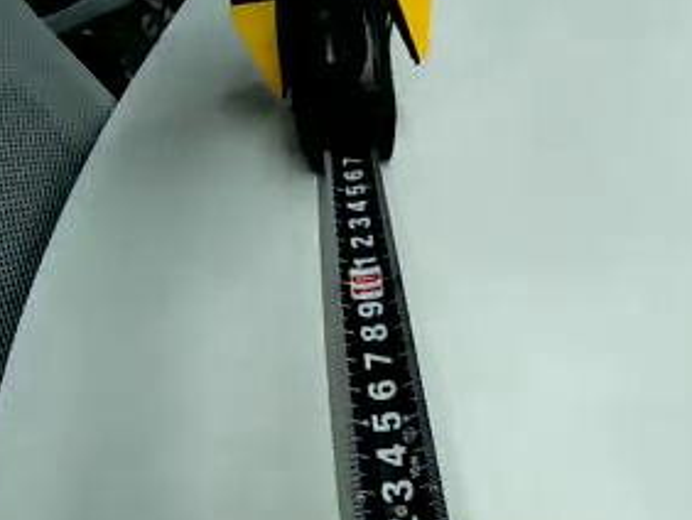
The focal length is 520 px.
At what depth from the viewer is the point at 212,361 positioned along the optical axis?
0.17m

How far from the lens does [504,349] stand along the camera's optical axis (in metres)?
0.16

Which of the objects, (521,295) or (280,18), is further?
(280,18)

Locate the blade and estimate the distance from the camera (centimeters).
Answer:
(369, 364), 15.3 centimeters

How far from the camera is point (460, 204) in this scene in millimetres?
206

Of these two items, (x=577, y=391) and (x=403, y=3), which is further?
(x=403, y=3)

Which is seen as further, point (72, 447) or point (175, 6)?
point (175, 6)

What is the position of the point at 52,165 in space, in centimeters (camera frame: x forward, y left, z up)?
(30.0, 19.4, 6.5)

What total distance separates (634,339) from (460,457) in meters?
0.07

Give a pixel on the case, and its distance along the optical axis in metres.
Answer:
(339, 55), 0.214 metres

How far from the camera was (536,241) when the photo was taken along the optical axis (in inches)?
7.43

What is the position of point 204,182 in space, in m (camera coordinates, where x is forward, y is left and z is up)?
(0.242, 0.068, 0.037)

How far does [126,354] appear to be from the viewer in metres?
0.18

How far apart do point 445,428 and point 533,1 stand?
1.127 feet

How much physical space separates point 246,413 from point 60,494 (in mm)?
76

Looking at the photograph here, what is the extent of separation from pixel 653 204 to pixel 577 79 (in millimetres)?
107

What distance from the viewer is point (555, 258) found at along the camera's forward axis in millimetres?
182

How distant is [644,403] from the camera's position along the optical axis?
0.14 metres

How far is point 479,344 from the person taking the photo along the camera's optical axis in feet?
0.53
